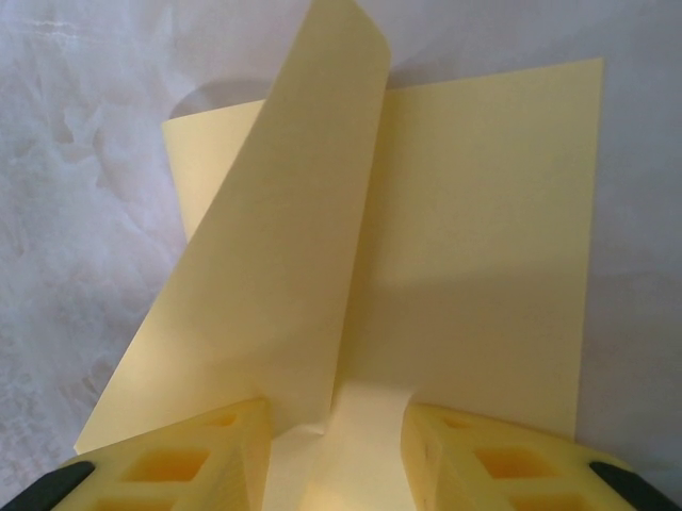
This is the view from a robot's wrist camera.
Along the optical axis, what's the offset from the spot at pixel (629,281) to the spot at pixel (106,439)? approximately 1.6 in
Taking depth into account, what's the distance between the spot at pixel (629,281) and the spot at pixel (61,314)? approximately 8.3 in
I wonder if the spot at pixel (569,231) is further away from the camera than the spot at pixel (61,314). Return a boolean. false
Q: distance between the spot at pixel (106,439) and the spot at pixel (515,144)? approximately 4.3 in
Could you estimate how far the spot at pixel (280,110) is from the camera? approximately 2.8 in
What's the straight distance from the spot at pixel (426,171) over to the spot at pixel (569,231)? approximately 1.0 in
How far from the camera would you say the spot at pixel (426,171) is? approximately 2.9 in
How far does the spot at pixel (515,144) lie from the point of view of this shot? approximately 2.5 in
